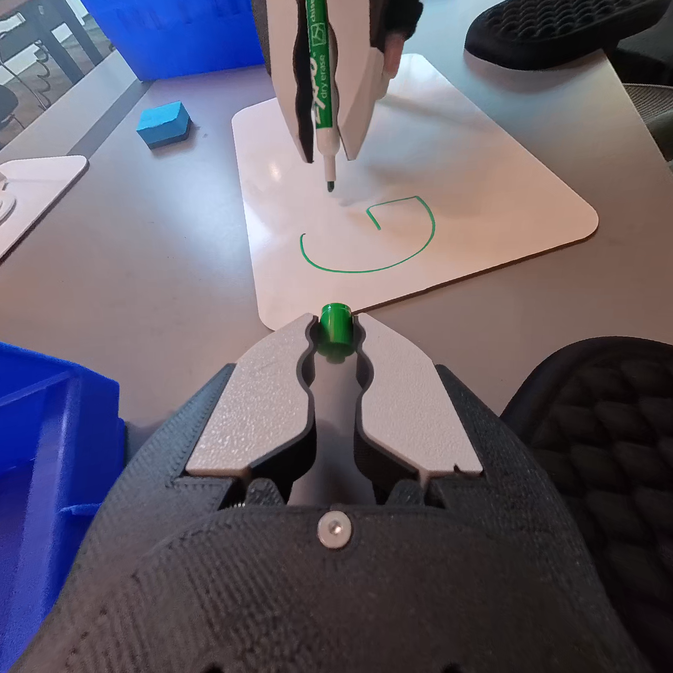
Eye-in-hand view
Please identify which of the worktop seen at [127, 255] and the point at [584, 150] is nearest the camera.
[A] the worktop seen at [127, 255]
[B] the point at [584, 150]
B
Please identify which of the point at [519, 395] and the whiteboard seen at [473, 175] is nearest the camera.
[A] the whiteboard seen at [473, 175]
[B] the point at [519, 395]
B
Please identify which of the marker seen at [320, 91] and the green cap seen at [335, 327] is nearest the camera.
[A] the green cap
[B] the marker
A
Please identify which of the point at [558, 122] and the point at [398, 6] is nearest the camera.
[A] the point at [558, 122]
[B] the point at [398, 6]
B
